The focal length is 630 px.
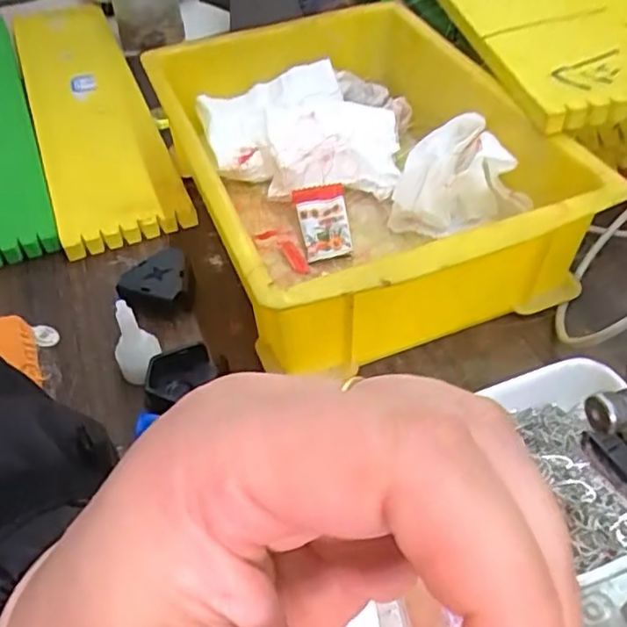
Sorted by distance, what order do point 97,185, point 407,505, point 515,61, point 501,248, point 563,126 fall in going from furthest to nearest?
1. point 97,185
2. point 515,61
3. point 563,126
4. point 501,248
5. point 407,505

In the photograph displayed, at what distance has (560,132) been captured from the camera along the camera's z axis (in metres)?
0.317

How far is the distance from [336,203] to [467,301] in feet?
0.377

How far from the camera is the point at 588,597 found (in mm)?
208

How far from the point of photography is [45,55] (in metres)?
0.494

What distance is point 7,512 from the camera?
16.7cm

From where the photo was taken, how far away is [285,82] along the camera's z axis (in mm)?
451

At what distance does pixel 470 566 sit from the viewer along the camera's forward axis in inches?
3.33

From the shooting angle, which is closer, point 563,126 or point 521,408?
point 521,408

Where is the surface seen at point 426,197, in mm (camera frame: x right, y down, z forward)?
(63, -65, 354)

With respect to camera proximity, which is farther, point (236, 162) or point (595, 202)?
point (236, 162)

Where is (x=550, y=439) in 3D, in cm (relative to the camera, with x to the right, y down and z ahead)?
(10.0, 5.3, 26.6)

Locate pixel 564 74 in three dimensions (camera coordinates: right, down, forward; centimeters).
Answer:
(13.4, -12.8, 33.5)

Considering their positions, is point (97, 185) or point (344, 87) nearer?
point (344, 87)

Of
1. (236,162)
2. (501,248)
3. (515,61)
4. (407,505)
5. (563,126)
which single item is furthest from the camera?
(236,162)

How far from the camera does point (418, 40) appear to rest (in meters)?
0.420

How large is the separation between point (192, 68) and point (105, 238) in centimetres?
13.1

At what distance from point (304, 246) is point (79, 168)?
0.374 m

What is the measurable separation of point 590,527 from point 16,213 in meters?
0.445

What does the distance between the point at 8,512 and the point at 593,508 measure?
0.202 m

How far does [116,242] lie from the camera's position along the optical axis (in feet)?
1.267

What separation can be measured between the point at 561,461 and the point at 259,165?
25.5 cm

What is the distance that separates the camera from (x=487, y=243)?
0.266m
